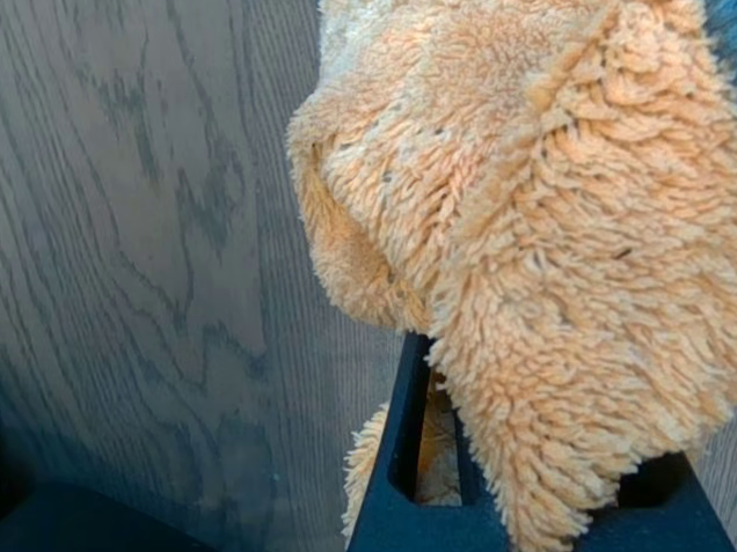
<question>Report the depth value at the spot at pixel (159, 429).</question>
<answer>About 20.2 inches from the camera.</answer>
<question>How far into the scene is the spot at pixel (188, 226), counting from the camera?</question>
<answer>Depth: 17.6 inches.</answer>
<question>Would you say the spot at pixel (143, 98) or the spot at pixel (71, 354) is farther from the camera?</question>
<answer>That's the spot at pixel (71, 354).</answer>
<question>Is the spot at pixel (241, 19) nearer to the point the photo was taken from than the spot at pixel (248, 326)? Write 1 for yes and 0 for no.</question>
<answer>1</answer>
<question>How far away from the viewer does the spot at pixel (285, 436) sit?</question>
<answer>Depth: 19.8 inches.</answer>
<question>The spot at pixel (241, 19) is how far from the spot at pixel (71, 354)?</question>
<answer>It comes to 9.6 inches.</answer>
